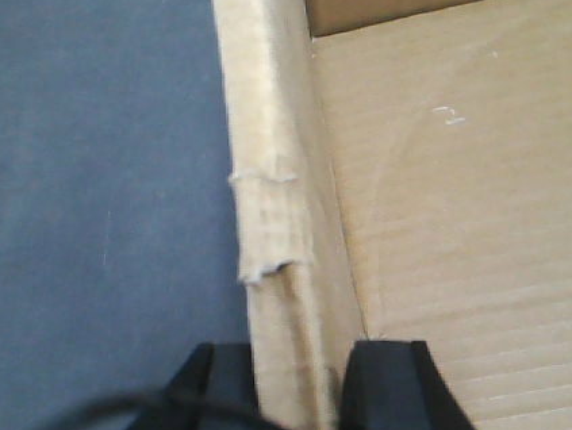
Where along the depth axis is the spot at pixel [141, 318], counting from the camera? 50.3 centimetres
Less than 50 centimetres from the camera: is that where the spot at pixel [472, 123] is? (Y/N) Y
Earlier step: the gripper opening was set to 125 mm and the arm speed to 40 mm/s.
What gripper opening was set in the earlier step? 125 mm
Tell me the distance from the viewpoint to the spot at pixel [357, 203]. 31.2 centimetres
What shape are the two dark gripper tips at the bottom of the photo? They are blocky, with flat tops and slanting outer sides.
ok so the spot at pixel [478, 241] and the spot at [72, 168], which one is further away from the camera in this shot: the spot at [72, 168]
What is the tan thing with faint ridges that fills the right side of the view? It looks like the inside of a cardboard box.
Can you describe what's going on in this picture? A camera looks down at the edge of an open cardboard box, with a dark bluish surface to the left. Two dark gripper fingers sit on either side of the box's wall near the bottom, and a blurry dark curve crosses in front. The top of the wall is creased and torn in places.
